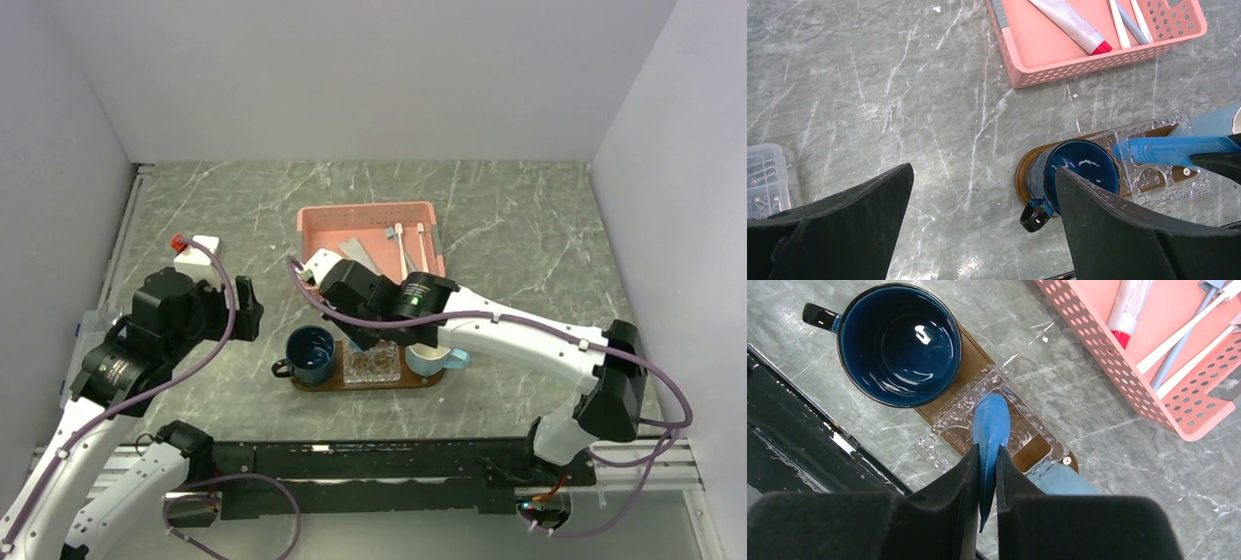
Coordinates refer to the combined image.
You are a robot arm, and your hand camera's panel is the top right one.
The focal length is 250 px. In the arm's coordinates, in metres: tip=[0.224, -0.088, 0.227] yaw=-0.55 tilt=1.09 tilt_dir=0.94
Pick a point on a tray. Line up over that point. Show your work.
Tray: at (1021, 169)
Spot straight below the gripper: (966, 183)
Gap right in the picture ≈ 0.073 m
Gap up in the picture ≈ 0.018 m
Picture right, in the arm's axes = (cos(yaw), sin(yaw)) = (cos(-0.55), sin(-0.55)) = (0.853, -0.523)
Picture up, in the arm's axes = (-sin(yaw), cos(yaw)) = (0.523, 0.853)
Move = gap right × picture right + gap up × picture up = 0.073 × (0.853, -0.523) + 0.018 × (0.523, 0.853) = (0.072, -0.023) m
Target = tip + move = (0.224, -0.088) + (0.072, -0.023) = (0.296, -0.111) m
Distance to move = √(0.072² + (-0.023)²) = 0.076 m
Already lined up (within 0.02 m)? 0.076 ≥ 0.02, so no
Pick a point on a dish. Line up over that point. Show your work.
Dish: at (1154, 181)
Spot straight below the gripper: (966, 183)
Gap right in the picture ≈ 0.209 m
Gap up in the picture ≈ 0.000 m
Picture right, in the arm's axes = (cos(yaw), sin(yaw)) = (cos(-0.55), sin(-0.55)) = (0.853, -0.523)
Picture up, in the arm's axes = (-sin(yaw), cos(yaw)) = (0.523, 0.853)
Move = gap right × picture right + gap up × picture up = 0.209 × (0.853, -0.523) + 0.000 × (0.523, 0.853) = (0.178, -0.109) m
Target = tip + move = (0.224, -0.088) + (0.178, -0.109) = (0.402, -0.197) m
Distance to move = √(0.178² + (-0.109)²) = 0.209 m
Already lined up (within 0.02 m)? 0.209 ≥ 0.02, so no
